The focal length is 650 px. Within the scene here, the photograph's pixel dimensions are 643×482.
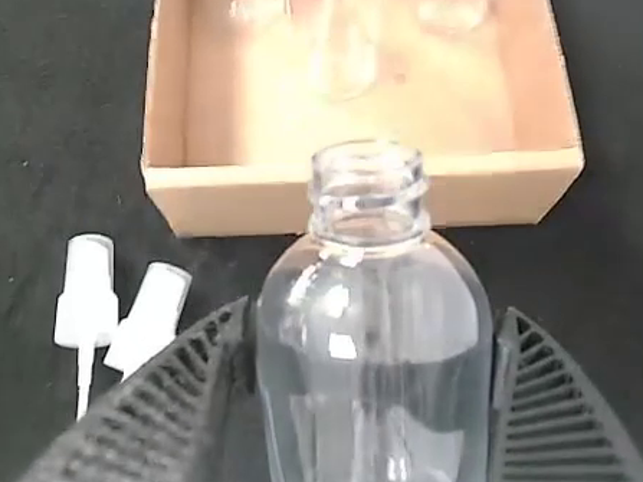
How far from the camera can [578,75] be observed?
29.6cm

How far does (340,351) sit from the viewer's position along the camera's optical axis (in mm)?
113

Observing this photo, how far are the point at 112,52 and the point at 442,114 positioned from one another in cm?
15.4

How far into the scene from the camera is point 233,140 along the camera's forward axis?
298 millimetres

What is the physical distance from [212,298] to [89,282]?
47mm

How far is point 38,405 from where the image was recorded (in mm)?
252

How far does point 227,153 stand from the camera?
294 millimetres

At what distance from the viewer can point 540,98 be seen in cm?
26.2

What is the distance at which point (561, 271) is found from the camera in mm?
261

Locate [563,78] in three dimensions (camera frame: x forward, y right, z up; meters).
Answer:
(0.241, 0.089, 0.060)

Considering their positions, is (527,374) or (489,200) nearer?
(527,374)

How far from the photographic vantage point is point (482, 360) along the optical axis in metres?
0.119

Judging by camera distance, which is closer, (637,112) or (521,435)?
(521,435)

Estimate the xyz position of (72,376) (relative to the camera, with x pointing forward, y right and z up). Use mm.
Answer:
(254, -96, -52)

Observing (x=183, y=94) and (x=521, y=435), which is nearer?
(x=521, y=435)

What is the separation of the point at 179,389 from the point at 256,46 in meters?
0.241

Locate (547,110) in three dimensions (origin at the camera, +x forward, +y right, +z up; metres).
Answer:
(0.254, 0.088, 0.051)

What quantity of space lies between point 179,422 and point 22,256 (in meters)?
0.198

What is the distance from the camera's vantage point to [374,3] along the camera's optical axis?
0.315 metres

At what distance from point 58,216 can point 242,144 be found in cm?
8.5

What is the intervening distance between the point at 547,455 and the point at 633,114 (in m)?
0.241
